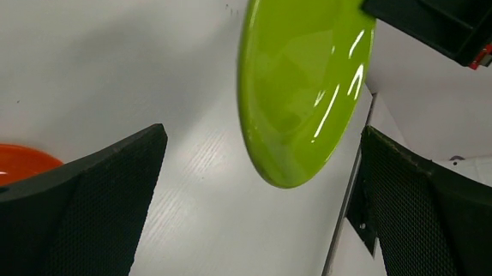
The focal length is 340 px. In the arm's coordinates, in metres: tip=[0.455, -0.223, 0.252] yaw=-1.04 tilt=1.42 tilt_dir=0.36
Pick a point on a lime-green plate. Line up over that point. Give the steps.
Lime-green plate: at (307, 34)
Spot straight below the gripper: (260, 130)
Error right in the picture ≈ 0.032 m
Error up in the picture ≈ 0.069 m
Picture right, in the arm's axes = (cos(yaw), sin(yaw)) = (cos(-1.04), sin(-1.04)) = (0.506, -0.862)
Picture up, in the arm's axes = (-sin(yaw), cos(yaw)) = (0.862, 0.506)
Move = error right × picture right + error up × picture up = 0.032 × (0.506, -0.862) + 0.069 × (0.862, 0.506) = (0.076, 0.007) m
New position = tip + move = (0.455, -0.223) + (0.076, 0.007) = (0.531, -0.216) m
Distance to move = √(0.076² + 0.007²) = 0.076 m
Lined up before moving (within 0.02 m)? 0.076 ≥ 0.02, so no
